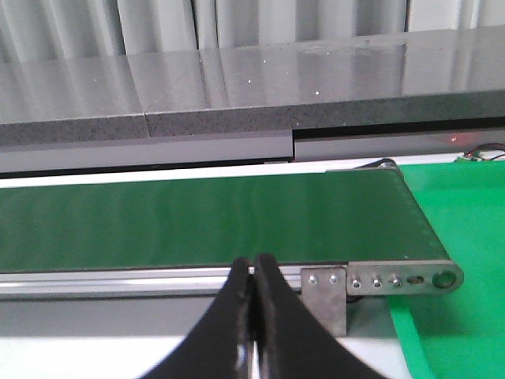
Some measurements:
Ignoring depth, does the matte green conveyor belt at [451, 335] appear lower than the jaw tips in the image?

yes

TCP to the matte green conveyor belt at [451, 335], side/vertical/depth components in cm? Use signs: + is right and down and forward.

15.2, 14.8, 14.6

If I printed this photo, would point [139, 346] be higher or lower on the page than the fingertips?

lower

